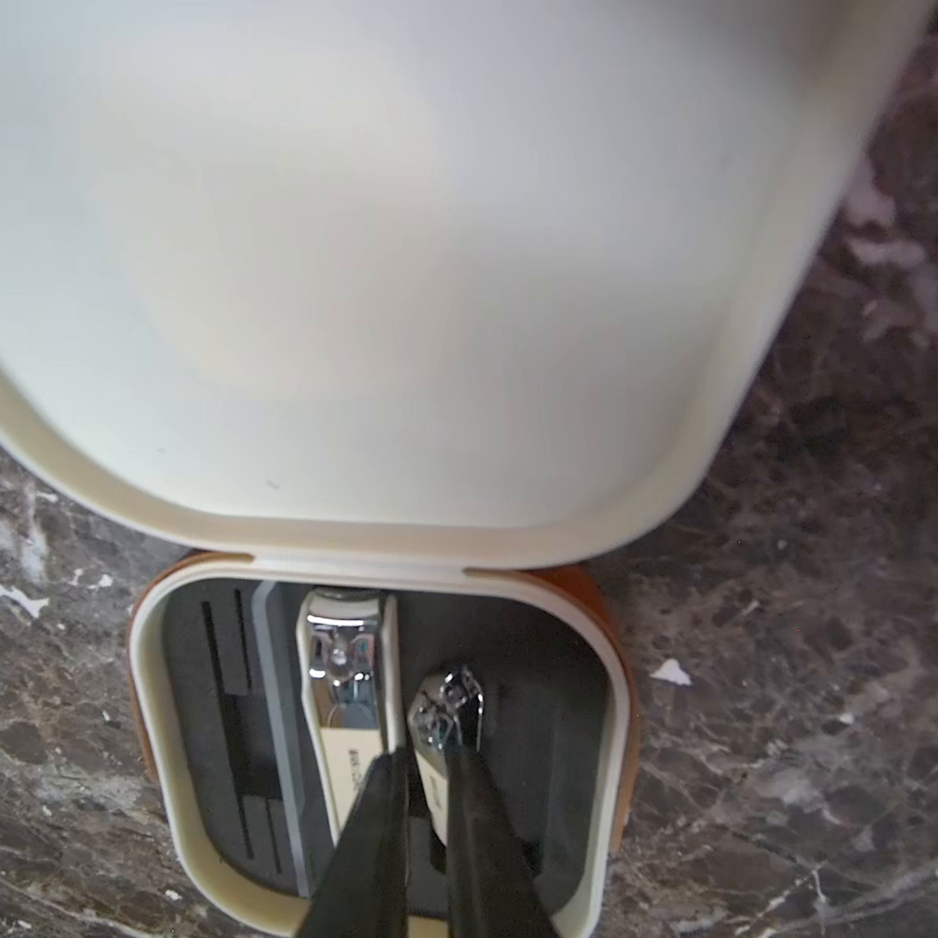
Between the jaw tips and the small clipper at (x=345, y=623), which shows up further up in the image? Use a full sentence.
In the image, the small clipper at (x=345, y=623) appears further up.

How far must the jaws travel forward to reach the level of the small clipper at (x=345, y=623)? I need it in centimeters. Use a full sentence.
In the gripper's forward direction, the gap from the tips to the small clipper at (x=345, y=623) measures 2.0 centimeters.

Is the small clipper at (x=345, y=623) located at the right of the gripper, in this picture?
no

